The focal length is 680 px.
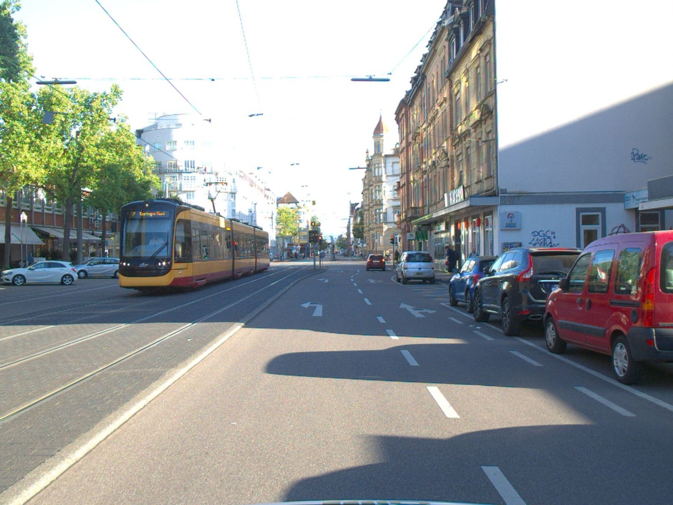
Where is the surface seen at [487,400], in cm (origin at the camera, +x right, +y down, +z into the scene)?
(171, 160, 770)

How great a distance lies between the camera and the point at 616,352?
8645 mm

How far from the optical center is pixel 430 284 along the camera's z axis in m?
34.4

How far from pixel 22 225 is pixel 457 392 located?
5463cm

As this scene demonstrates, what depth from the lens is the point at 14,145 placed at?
45023 millimetres

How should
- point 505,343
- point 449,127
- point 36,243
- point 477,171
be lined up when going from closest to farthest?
1. point 505,343
2. point 477,171
3. point 449,127
4. point 36,243

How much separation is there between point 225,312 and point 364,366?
9.81 m

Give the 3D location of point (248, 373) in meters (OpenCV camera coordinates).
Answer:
(-1.23, 1.61, 9.53)

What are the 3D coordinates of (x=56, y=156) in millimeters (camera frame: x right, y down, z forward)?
(-21112, -6928, 51430)

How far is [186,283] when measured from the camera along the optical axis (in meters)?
26.2

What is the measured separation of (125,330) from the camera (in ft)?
48.9

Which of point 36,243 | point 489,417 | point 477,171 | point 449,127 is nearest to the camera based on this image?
point 489,417

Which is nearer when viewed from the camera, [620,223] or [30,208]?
[620,223]

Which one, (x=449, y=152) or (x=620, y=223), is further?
(x=449, y=152)

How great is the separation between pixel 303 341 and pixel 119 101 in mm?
47718

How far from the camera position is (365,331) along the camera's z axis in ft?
47.1

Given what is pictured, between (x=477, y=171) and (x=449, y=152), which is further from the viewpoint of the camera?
(x=449, y=152)

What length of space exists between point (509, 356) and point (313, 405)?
182 inches

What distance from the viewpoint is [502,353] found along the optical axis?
37.2 feet

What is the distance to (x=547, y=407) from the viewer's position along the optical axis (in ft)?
24.1

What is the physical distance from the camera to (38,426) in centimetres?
673

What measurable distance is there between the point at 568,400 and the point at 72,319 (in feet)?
46.7

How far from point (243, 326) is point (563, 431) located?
9670 millimetres
